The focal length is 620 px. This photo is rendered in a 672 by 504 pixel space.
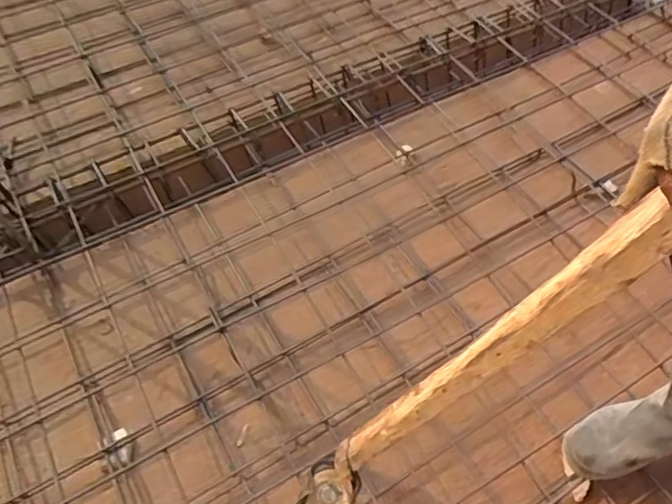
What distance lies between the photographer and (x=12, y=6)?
6.822 ft

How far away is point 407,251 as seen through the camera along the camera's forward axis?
1338 millimetres

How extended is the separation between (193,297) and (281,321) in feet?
0.721

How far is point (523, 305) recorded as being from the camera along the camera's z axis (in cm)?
54.9

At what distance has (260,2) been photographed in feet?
6.889

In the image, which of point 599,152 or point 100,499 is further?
point 599,152

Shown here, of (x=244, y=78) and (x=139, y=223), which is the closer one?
(x=139, y=223)

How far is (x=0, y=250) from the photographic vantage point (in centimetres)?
139.7

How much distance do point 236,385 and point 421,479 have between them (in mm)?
391

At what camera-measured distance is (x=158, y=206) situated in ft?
5.083

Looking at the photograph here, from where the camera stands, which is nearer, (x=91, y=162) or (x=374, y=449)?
(x=374, y=449)

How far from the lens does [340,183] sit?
1513 mm

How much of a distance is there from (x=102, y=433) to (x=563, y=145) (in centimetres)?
119.3

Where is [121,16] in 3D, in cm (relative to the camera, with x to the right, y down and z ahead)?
(-64.8, -73.1, 207.8)

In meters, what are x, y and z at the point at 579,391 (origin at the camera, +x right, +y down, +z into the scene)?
(0.457, 0.263, 1.107)

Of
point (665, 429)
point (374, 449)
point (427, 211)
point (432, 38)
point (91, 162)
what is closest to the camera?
point (374, 449)

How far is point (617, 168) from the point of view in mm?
1480

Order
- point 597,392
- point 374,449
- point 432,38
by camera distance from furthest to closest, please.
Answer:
point 432,38
point 597,392
point 374,449

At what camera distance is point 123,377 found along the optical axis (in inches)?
48.63

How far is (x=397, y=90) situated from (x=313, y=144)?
1.025 ft

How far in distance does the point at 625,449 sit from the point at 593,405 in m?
0.148

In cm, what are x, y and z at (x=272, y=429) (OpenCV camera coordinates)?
(-10.5, 31.5, 113.5)

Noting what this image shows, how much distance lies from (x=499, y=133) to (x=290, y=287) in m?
0.651
